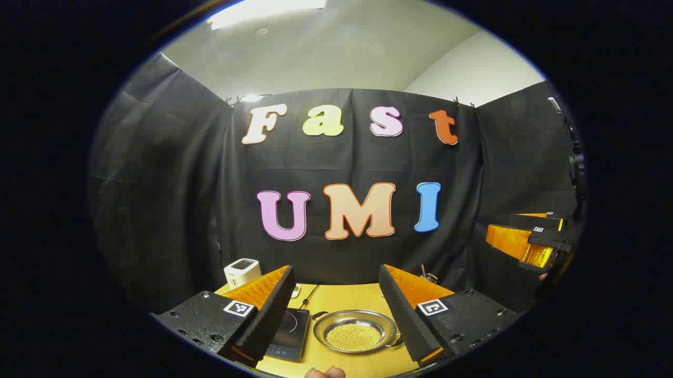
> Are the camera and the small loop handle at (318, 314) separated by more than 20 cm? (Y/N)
Y
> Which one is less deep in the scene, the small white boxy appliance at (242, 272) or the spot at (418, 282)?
the spot at (418, 282)
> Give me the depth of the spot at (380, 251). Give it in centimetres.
about 77.6 cm
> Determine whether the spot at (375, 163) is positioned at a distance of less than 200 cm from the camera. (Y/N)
Y
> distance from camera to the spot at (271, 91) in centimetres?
about 153.4 cm
